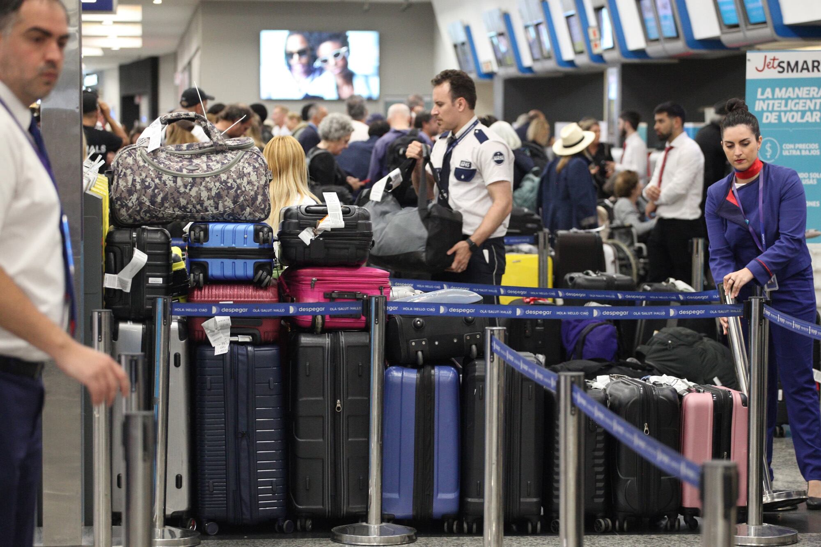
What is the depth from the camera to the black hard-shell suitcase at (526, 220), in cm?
1557.0
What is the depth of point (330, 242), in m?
8.312
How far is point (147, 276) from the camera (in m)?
8.023
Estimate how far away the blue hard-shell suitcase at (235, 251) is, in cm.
800.8
